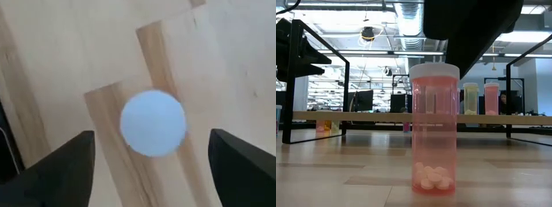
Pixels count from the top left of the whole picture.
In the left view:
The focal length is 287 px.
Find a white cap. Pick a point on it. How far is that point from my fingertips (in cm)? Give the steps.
Where the fingertips would meet: pixel (152, 142), depth ≈ 10.9 cm
White cap: pixel (154, 122), depth ≈ 11.3 cm
Forward = object depth - fingertip depth = 11.3 - 10.9 = 0.4 cm
Right of the fingertips ≈ 0.1 cm
Down from the fingertips ≈ -0.7 cm
Distance = sqrt(forward^2 + right^2 + down^2) = sqrt(0.4^2 + 0.1^2 + (-0.7)^2) = 0.8 cm
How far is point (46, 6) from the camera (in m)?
0.177
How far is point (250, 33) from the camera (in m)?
0.161
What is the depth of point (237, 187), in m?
0.083
